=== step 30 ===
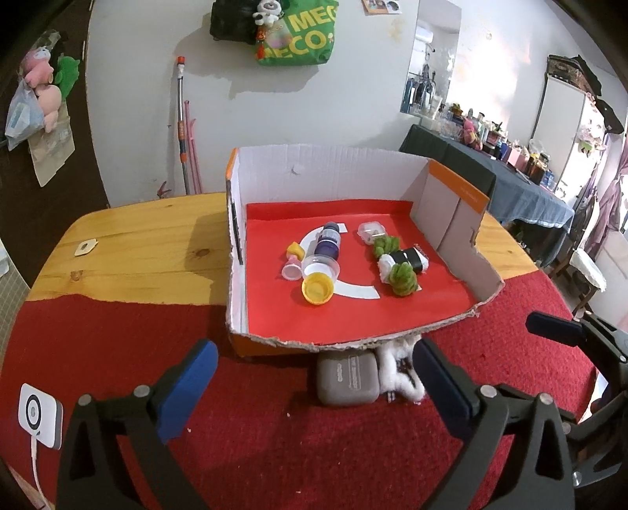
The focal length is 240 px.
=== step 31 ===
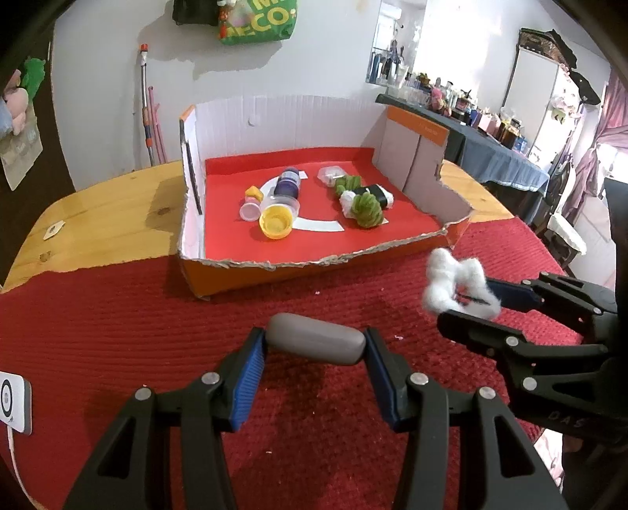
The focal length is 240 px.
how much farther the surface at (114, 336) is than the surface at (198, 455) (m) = 0.10
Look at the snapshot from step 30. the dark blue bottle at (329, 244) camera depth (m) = 0.26
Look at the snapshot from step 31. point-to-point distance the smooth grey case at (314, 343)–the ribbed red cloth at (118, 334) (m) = 0.16
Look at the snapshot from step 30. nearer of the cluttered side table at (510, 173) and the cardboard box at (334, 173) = cardboard box
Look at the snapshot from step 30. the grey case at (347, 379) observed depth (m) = 0.17
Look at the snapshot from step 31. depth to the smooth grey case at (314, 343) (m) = 0.10
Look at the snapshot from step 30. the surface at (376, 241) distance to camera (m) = 0.29
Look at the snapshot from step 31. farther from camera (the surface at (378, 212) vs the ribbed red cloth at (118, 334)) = surface at (378, 212)
